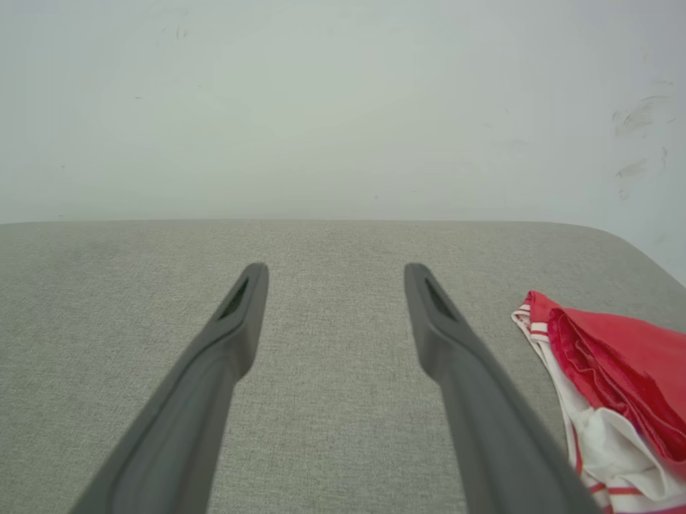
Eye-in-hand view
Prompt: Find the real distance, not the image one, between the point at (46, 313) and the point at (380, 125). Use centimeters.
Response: 52.4

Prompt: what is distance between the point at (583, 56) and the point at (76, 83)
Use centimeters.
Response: 83.7

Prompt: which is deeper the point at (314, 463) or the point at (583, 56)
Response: point at (583, 56)

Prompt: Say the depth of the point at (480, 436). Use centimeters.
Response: 6.6

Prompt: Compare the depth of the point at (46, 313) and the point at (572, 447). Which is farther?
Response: point at (46, 313)

